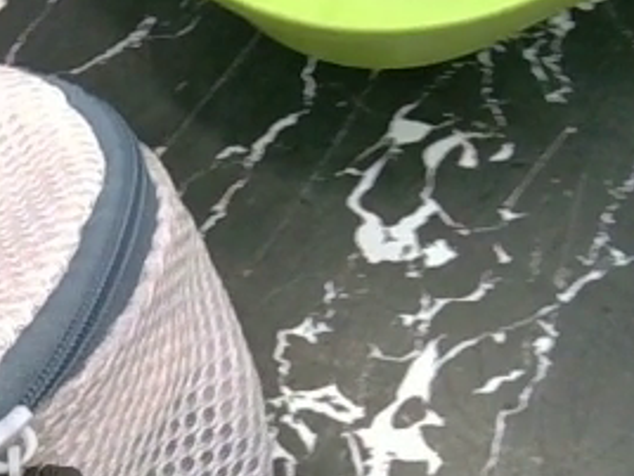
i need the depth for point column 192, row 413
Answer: Roughly 165 mm.
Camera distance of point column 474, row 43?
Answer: Roughly 260 mm.
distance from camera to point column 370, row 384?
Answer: Roughly 269 mm.
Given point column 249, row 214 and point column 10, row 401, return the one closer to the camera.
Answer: Point column 10, row 401.
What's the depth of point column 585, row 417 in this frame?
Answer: Roughly 266 mm.
